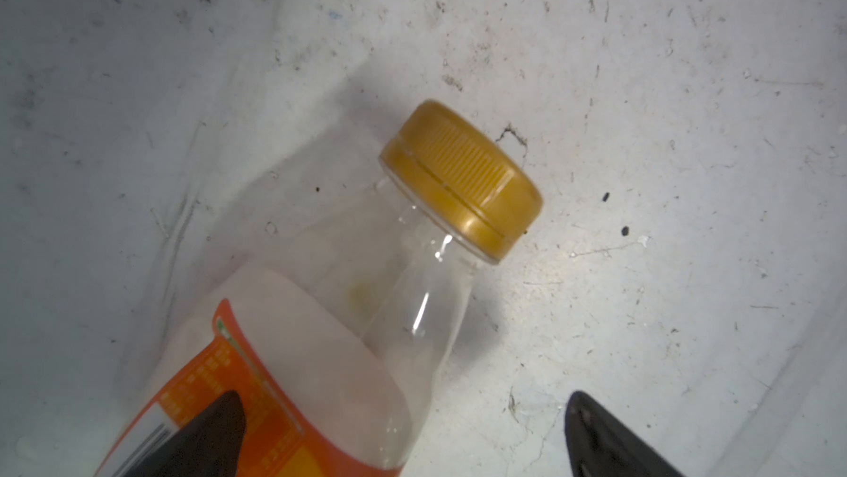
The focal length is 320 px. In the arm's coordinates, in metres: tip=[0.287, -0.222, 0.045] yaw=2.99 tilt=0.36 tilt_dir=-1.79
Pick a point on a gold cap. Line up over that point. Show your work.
Gold cap: at (445, 161)
Going straight down, the gripper lands at: (403, 360)
Gap right in the image ≈ 0.009 m
Gap up in the image ≈ 0.067 m
Image right, in the arm's axes = (cos(yaw), sin(yaw)) = (cos(2.99), sin(2.99)) = (-0.989, 0.151)
Image up, in the arm's axes = (-sin(yaw), cos(yaw)) = (-0.151, -0.989)
Move = gap right * image right + gap up * image up = 0.009 * (-0.989, 0.151) + 0.067 * (-0.151, -0.989) = (-0.019, -0.065) m
Goal = tip + move = (0.287, -0.222) + (-0.019, -0.065) = (0.268, -0.287) m
Distance to move = sqrt((-0.019)^2 + (-0.065)^2) = 0.068 m
Already lined up (within 0.02 m)? 0.068 >= 0.02, so no
